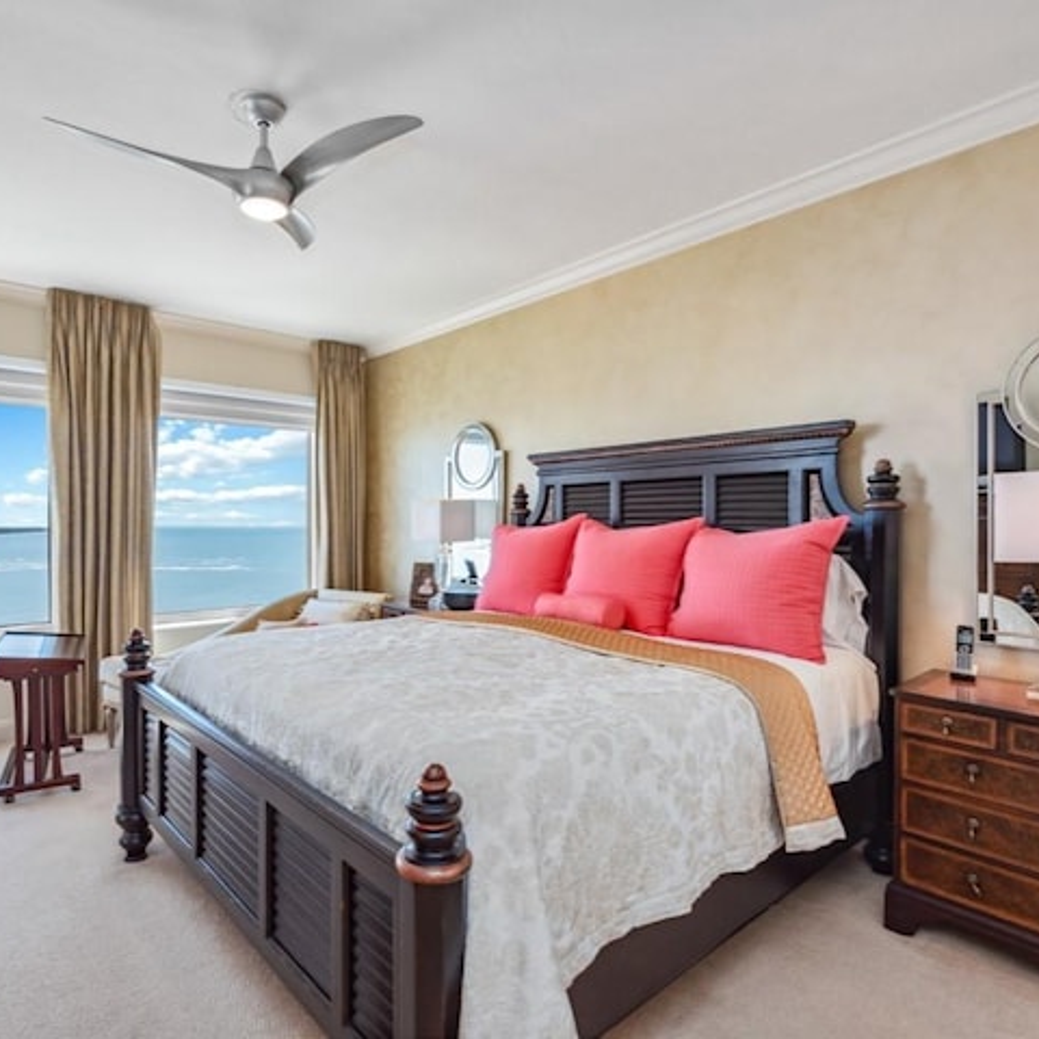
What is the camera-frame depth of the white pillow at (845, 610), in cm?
268.6
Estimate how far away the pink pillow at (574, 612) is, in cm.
300.4
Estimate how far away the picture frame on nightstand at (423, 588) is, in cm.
468.0
